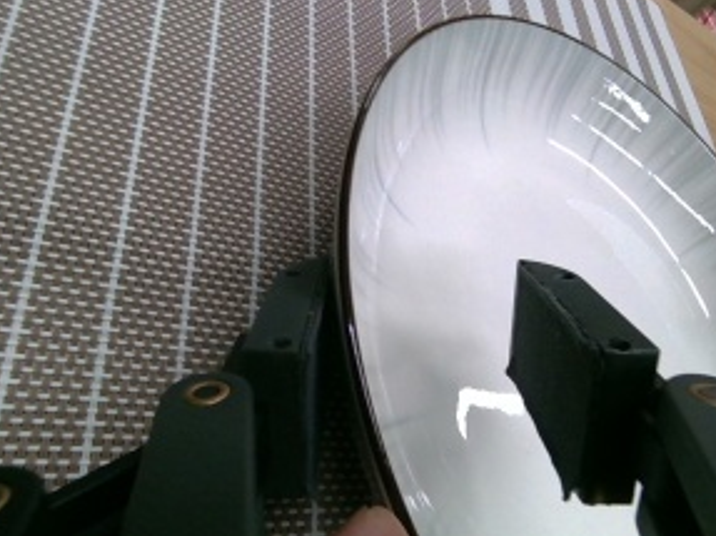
Q: Would you say the point at [500, 449] lies more than 5 centimetres from where the camera is? Write 1 for yes and 0 for no.
A: 1
Q: Would you say the point at [188, 442] lies more than 10 centimetres from where the camera is? Write 1 for yes and 0 for no.
A: 0
Q: Would you say the point at [6, 514] lies more than 10 centimetres from where the camera is? Write 1 for yes and 0 for no.
A: 0
Q: Would you say the point at [145, 402] lies more than 6.5 centimetres from where the camera is? Write 1 for yes and 0 for no.
A: 1
Q: Would you say the point at [662, 173] lies more than 30 centimetres from where the camera is? Write 1 for yes and 0 for no.
A: 0
Q: Would you say the point at [235, 272] lies more than 6 centimetres from where the camera is? Write 1 for yes and 0 for no.
A: 1
Q: How far off is the point at [560, 442] from whoever took this picture? Tell me briefly.
A: 7.6 centimetres from the camera.
Q: Quick check: how far is the point at [6, 514] from the point at [662, 173]? Tell me briefly.
A: Around 19.7 centimetres, point to point.
